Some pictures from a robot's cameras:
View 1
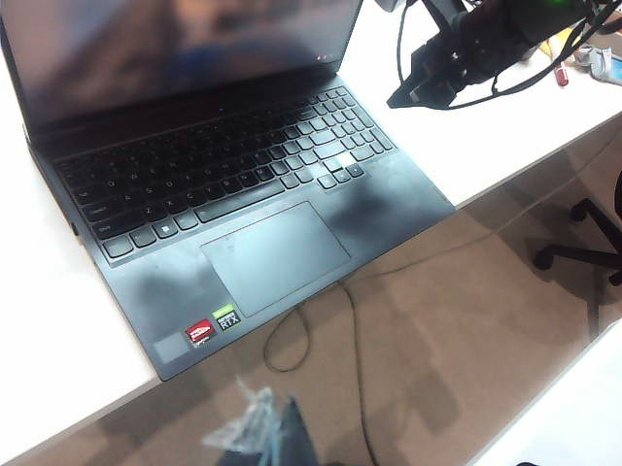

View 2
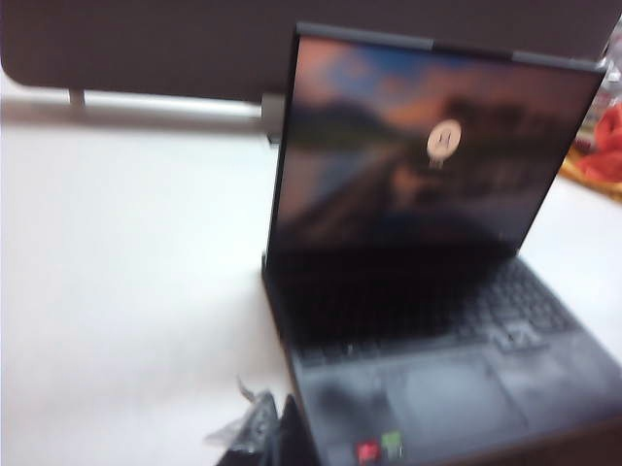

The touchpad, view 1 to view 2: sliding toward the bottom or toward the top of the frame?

toward the bottom

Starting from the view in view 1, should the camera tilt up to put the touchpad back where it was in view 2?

yes

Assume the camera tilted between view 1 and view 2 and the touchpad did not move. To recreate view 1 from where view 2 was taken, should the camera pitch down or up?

down

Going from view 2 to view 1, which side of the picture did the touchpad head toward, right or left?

left

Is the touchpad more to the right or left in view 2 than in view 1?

right

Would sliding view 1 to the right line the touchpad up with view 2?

yes

